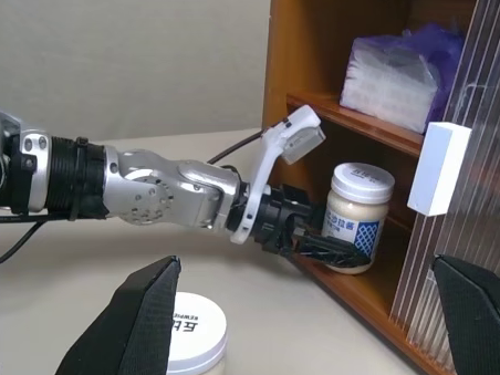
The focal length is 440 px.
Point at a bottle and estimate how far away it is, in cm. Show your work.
Pixel: (362, 187)
Edge pixels: (326, 212), (383, 225)
Size in pixels = sqrt((383 - 326)^2 + (225 - 212)^2) = 58 px
Real size ≈ 5.2 cm
Depth = focal length * real size / size in pixels = 440 * 5.2 / 58 = 39.4 cm
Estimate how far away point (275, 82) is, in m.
0.411
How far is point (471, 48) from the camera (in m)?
0.247
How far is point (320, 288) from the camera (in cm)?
43.0
